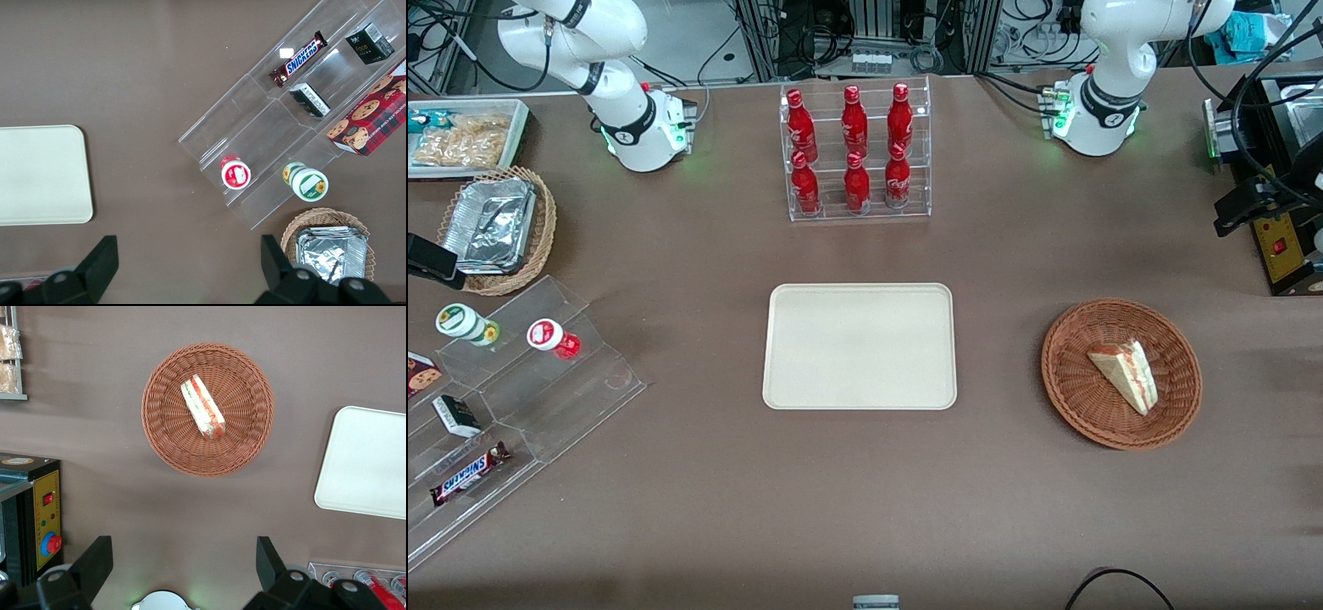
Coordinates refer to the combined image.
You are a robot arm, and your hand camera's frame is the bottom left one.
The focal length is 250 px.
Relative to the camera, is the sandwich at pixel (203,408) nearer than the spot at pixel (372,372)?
yes
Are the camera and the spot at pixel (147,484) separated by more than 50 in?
no
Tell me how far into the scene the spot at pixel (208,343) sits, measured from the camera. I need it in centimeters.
~50.9 cm
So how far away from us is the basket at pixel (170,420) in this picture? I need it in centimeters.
~59.2 cm
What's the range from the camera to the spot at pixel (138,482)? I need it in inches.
~25.3 in
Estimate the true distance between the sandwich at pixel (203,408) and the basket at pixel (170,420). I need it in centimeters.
~12.6 cm
